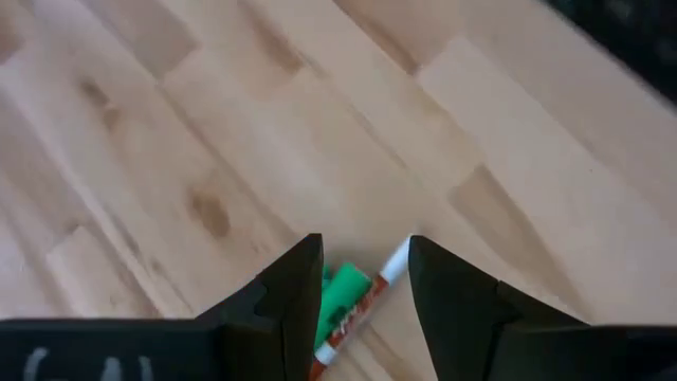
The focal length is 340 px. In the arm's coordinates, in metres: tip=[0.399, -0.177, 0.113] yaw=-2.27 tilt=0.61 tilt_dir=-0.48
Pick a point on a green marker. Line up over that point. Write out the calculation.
Green marker: at (344, 296)
Where the gripper would land: (383, 264)
Gap right in the picture ≈ -0.023 m
Gap up in the picture ≈ -0.018 m
Picture right, in the arm's axes = (cos(yaw), sin(yaw)) = (cos(-2.27), sin(-2.27)) = (-0.644, -0.765)
Picture up, in the arm's axes = (-sin(yaw), cos(yaw)) = (0.765, -0.644)
Move = gap right * picture right + gap up * picture up = -0.023 * (-0.644, -0.765) + (-0.018) * (0.765, -0.644) = (0.001, 0.029) m
Target = tip + move = (0.399, -0.177) + (0.001, 0.029) = (0.400, -0.148) m
Length of the move = sqrt(0.001^2 + 0.029^2) = 0.029 m
Lined up to begin with (within 0.02 m)? 0.029 >= 0.02, so no
